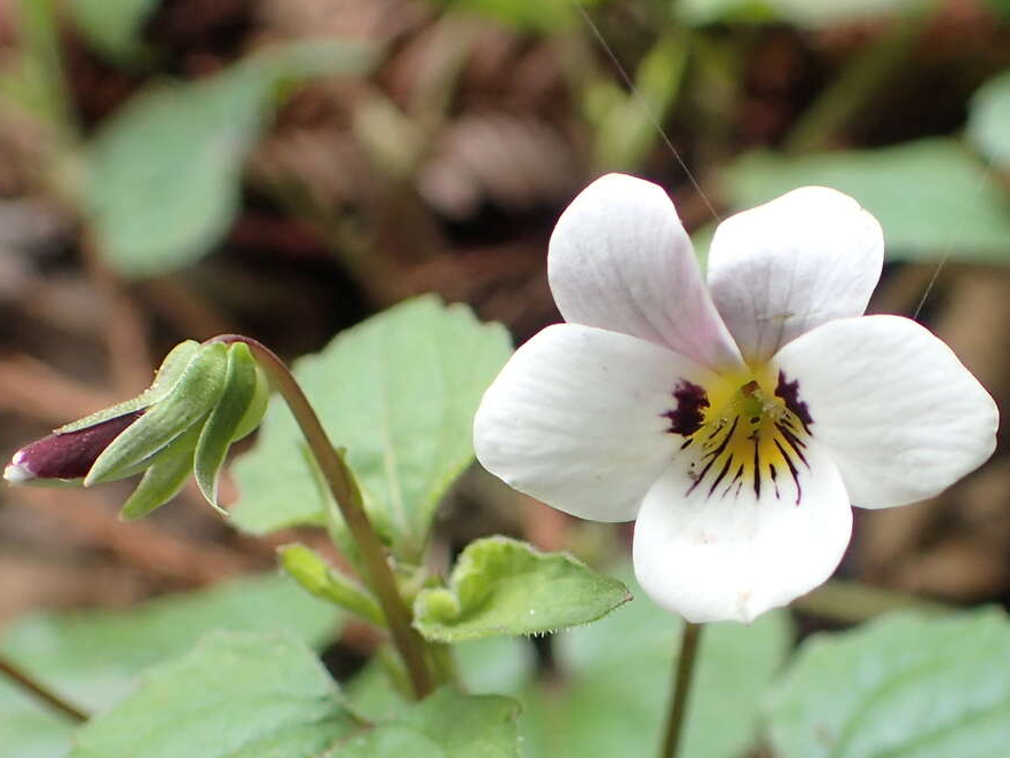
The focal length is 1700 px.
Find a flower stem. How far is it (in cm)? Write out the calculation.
Position in the image: (349, 515)
Edges: (261, 341), (429, 689)
Apparent size = √((429 - 261)² + (689 - 341)²) = 386 px
Real size ≈ 1.6 cm
Depth = focal length × real size / apparent size = 1700 × 1.6 / 386 = 7.0 cm
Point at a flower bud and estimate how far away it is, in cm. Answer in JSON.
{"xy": [160, 428], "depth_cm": 6.1}
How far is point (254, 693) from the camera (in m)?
0.07
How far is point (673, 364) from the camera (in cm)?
6.5
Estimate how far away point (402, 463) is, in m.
0.08
